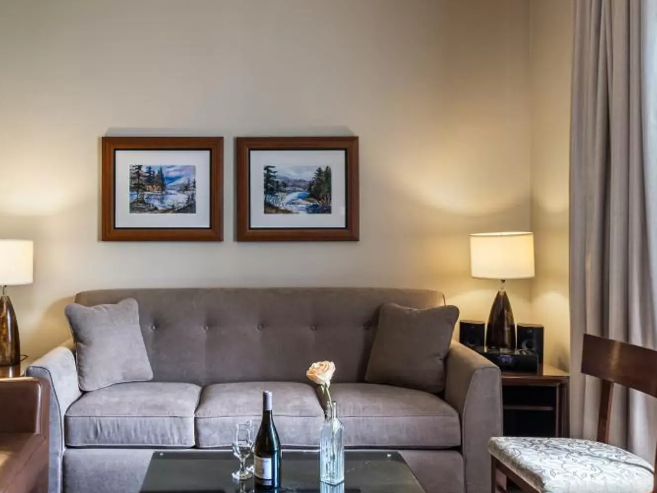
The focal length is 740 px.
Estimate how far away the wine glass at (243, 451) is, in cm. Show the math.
Endpoints: (244, 421), (243, 480)
Physical size ≈ 21.9 cm
Apparent size = √((244 − 243)² + (480 − 421)²) = 59 px
Distance from the camera = focal length × physical size / apparent size = 740 × 21.9 / 59 = 274.7 cm
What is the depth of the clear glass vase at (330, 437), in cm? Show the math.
Endpoints: (330, 399), (332, 486)
Physical size ≈ 28.6 cm
Apparent size = √((332 − 330)² + (486 − 399)²) = 87 px
Distance from the camera = focal length × physical size / apparent size = 740 × 28.6 / 87 = 243.3 cm
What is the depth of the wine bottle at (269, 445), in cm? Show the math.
Endpoints: (267, 390), (267, 489)
Physical size ≈ 32.0 cm
Apparent size = 489 − 390 = 99 px
Distance from the camera = focal length × physical size / apparent size = 740 × 32.0 / 99 = 239.2 cm
